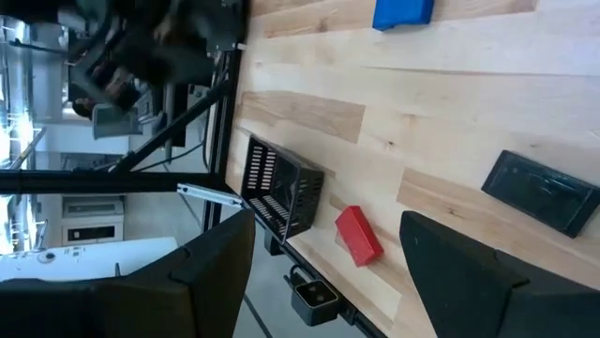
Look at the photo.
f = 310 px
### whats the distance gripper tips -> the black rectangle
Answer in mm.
177 millimeters

